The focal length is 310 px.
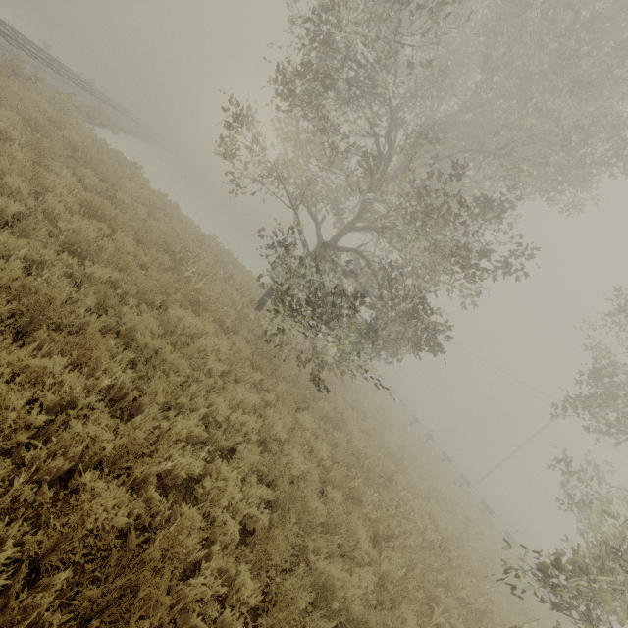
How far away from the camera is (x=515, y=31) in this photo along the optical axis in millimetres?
9867

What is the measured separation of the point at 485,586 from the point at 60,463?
12.3 metres

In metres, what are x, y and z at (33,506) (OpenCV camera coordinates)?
(-2.38, 1.63, 2.66)

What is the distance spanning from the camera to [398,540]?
6309mm

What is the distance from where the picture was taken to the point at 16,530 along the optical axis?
223cm

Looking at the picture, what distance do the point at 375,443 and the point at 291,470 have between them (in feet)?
24.4

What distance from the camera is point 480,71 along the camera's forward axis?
34.6 feet

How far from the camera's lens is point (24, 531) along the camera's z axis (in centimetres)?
250

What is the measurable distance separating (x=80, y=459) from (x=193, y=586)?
5.34 feet

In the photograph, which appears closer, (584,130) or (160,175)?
(584,130)

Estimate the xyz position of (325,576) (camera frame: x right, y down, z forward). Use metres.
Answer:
(0.15, 3.39, 4.05)

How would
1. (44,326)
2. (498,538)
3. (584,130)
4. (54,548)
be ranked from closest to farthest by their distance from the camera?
(54,548) → (44,326) → (584,130) → (498,538)

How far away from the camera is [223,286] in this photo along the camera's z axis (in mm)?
11828

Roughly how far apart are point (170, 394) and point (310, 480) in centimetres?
309

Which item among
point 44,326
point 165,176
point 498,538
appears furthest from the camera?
point 165,176

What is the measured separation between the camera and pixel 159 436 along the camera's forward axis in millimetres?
4102

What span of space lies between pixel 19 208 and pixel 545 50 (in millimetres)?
12975

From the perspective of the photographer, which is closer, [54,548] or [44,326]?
[54,548]

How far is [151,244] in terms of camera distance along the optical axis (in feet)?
29.4

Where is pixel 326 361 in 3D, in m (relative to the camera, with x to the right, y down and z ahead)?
(0.33, 1.28, 8.42)

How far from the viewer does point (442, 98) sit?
12.2 metres

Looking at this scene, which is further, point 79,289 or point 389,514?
point 389,514

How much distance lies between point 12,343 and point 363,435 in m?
10.4
